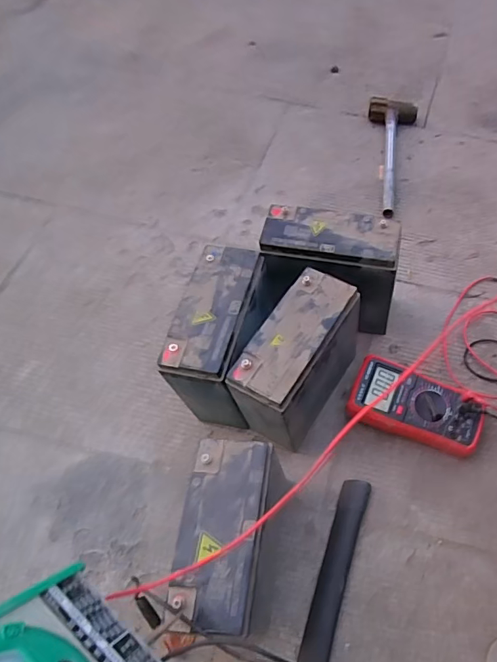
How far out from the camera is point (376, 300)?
1.964ft

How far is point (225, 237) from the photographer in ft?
2.689

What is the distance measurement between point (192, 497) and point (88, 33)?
1.163 m

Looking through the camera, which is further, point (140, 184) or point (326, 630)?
point (140, 184)

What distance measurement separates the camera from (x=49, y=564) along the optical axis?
0.585 meters

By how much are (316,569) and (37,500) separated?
0.371m

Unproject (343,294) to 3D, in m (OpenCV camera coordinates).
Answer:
(0.121, -0.039, 0.529)

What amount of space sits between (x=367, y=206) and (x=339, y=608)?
67.8 cm

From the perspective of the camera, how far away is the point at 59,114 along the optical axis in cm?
105.7

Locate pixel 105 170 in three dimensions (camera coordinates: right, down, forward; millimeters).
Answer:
(-236, -282, 975)

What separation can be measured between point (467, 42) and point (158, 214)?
2.813 ft

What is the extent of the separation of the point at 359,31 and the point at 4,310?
0.965 m

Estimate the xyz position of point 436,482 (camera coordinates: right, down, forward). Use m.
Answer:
(0.256, 0.205, 0.540)

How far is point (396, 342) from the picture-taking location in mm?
663

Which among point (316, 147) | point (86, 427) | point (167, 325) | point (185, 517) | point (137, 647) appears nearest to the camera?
point (137, 647)

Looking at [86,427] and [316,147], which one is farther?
[316,147]

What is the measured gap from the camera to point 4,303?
832mm

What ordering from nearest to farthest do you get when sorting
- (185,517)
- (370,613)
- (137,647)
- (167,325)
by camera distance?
(137,647), (185,517), (370,613), (167,325)

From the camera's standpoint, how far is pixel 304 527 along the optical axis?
0.548 m

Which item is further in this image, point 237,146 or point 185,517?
point 237,146

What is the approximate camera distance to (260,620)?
48.8 cm

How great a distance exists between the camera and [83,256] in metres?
0.854

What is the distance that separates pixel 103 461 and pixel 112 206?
47.3 centimetres
